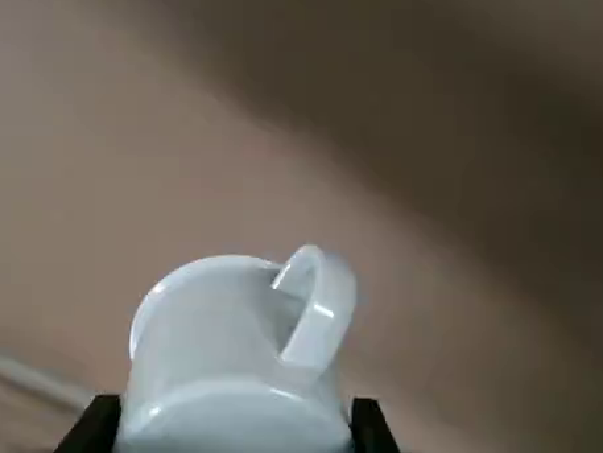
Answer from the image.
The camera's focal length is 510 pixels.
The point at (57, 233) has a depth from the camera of 46.3 cm.
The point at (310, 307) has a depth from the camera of 14.0 cm.
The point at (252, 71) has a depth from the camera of 43.8 cm.
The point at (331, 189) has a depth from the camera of 46.3 cm.
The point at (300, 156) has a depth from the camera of 45.5 cm.
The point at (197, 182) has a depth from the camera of 45.7 cm.
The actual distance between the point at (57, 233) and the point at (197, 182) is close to 14.2 cm.
